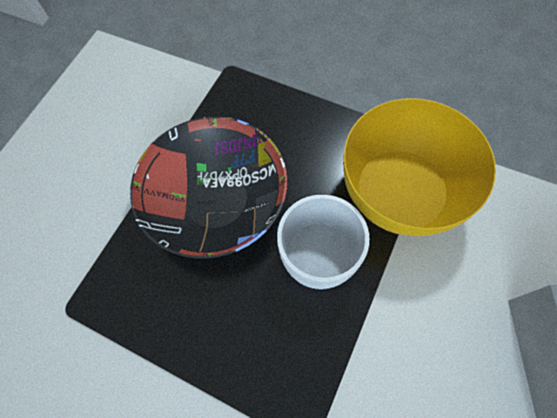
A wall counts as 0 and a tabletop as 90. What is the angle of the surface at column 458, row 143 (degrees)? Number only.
17
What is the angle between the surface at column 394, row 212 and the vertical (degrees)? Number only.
90
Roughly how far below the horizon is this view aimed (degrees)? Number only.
67
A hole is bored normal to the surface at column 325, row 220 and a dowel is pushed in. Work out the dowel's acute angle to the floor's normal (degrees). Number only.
79
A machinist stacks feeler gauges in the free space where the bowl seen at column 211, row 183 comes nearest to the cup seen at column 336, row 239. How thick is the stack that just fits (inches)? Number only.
0.4
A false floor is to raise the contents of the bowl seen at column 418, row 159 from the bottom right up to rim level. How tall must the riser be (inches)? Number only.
2.7
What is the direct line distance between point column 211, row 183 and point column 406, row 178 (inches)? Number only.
9.4
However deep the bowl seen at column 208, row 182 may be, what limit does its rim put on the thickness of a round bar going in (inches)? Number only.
6.7
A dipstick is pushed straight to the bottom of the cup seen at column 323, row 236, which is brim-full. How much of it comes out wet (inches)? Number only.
2.4
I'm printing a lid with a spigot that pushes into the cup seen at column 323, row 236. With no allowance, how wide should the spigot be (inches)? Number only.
3.3
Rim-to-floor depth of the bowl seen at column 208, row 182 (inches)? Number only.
1.7
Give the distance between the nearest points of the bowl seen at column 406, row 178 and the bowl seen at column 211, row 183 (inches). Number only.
2.5
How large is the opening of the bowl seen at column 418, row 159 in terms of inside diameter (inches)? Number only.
6.0
